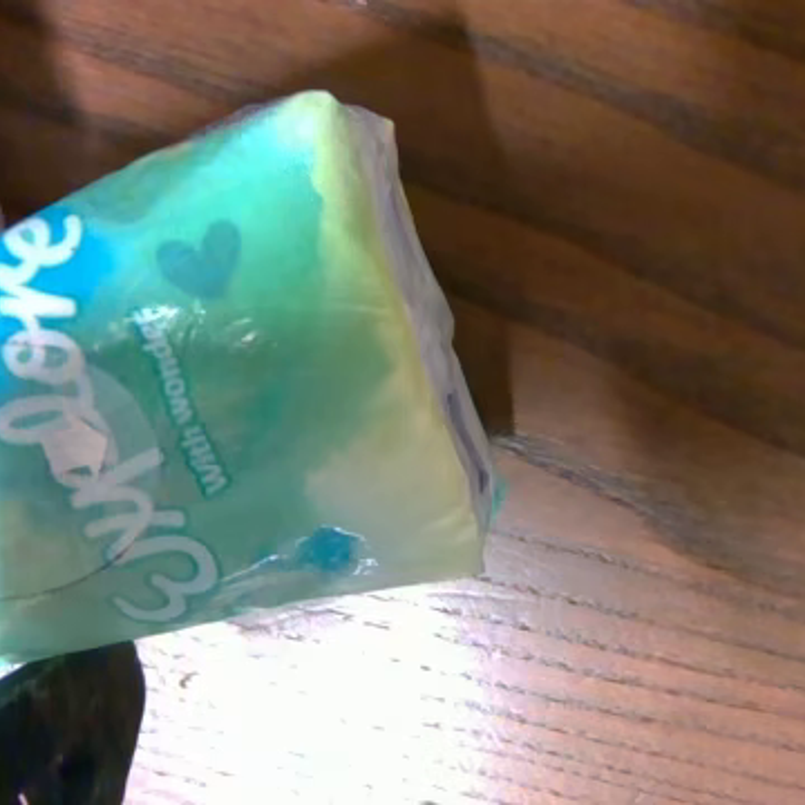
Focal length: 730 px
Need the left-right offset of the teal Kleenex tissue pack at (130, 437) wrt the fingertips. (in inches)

left 1.3 inches

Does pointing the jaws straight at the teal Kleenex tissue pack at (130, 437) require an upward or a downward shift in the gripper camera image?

up

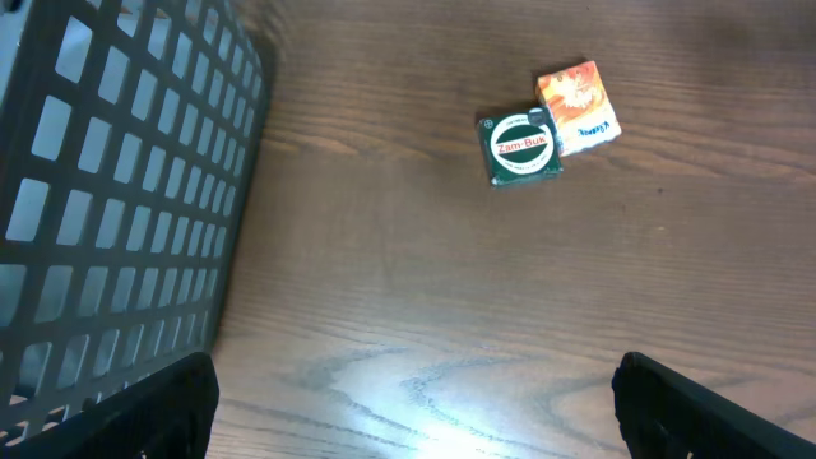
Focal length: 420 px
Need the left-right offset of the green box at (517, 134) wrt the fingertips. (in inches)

right 3.7 inches

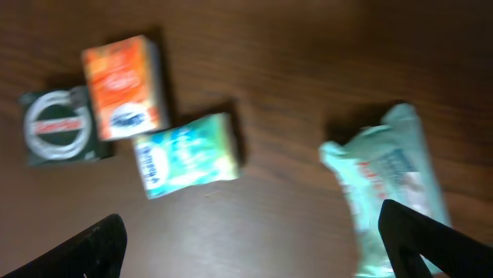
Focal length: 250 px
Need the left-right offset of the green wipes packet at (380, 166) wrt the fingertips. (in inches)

right 3.6 inches

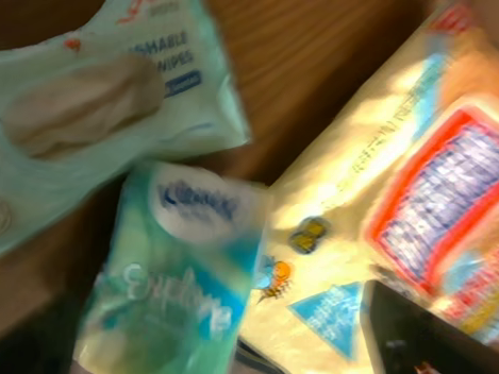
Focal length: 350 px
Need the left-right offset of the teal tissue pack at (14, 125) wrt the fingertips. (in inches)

left 2.1 inches

